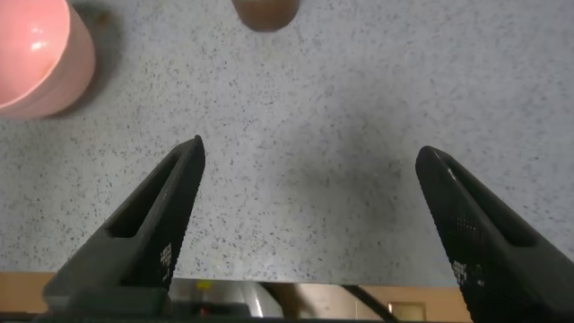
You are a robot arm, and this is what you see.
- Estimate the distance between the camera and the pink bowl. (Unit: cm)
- 34.3 cm
